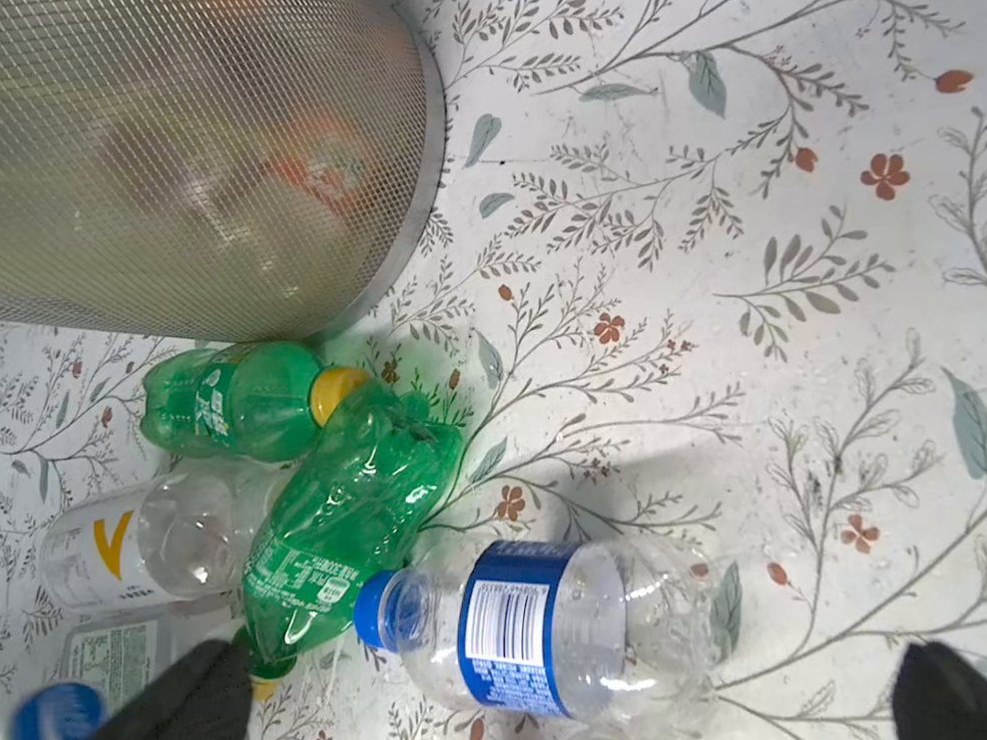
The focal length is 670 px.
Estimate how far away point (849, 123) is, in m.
0.27
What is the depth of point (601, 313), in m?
0.31
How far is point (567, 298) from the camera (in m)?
0.32
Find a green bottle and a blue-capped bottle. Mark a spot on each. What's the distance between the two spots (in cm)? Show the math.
Green bottle: pixel (245, 399), depth ~ 34.5 cm
Blue-capped bottle: pixel (578, 631), depth ~ 22.7 cm
Gap across the image ~ 17.9 cm
Depth gap = 34.5 - 22.7 = 11.8 cm
Distance = sqrt(gap across the image**2 + depth gap**2) = sqrt(17.9**2 + 11.8**2) = 21.4 cm
